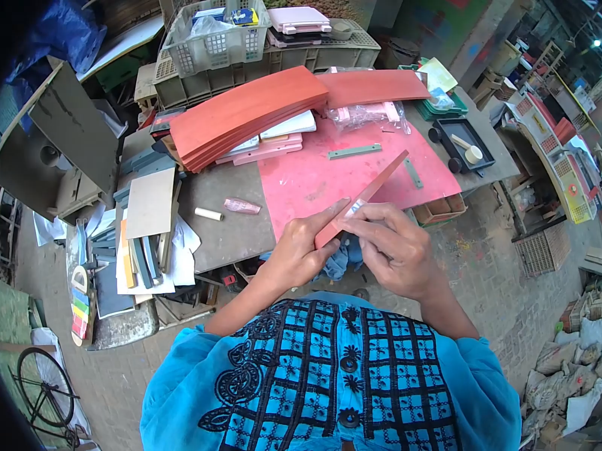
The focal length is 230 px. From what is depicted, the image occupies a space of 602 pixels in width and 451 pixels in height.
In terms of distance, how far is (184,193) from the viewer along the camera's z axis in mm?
610

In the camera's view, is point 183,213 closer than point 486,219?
Yes

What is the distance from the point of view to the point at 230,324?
30.1cm

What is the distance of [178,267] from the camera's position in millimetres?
541

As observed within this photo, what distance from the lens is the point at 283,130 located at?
570mm

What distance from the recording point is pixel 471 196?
1453mm

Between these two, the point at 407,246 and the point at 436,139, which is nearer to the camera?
the point at 407,246

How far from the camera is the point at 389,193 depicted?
2.034 ft

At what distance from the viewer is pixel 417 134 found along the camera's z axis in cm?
69.3

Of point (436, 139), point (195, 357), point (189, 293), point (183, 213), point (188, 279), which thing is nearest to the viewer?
point (195, 357)

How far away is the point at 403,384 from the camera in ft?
0.553

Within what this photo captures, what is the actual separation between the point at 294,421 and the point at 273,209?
50.7 cm

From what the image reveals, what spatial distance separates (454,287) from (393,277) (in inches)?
56.01

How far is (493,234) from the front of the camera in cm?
135.9

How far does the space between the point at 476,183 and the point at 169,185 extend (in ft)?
3.282

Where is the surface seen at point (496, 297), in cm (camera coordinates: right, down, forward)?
(148.9, 55.8, 124.7)

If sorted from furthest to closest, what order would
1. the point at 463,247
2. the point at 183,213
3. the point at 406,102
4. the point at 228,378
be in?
the point at 463,247 → the point at 406,102 → the point at 183,213 → the point at 228,378

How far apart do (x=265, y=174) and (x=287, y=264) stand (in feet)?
1.379

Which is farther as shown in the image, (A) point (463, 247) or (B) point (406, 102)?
(A) point (463, 247)

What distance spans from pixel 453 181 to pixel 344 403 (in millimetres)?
758

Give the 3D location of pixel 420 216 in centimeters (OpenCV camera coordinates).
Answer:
(48.6, -4.0, 85.7)

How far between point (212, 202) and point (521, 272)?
2.293 m

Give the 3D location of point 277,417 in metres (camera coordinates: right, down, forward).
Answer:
(-0.024, 0.152, 0.137)
